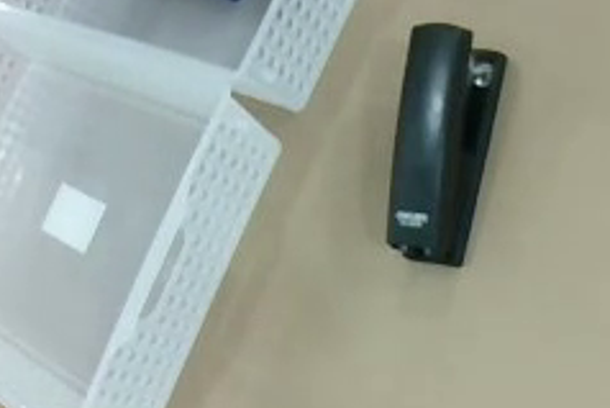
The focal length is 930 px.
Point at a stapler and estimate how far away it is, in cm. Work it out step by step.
Position in the image: (439, 139)
Endpoints: (416, 261), (463, 30)
Apparent size = √((463 - 416)² + (261 - 30)²) = 236 px
Physical size ≈ 11.6 cm
Depth = focal length × physical size / apparent size = 930 × 11.6 / 236 = 45.7 cm
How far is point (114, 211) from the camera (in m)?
0.587
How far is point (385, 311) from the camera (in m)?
0.486
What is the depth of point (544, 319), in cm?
44.7
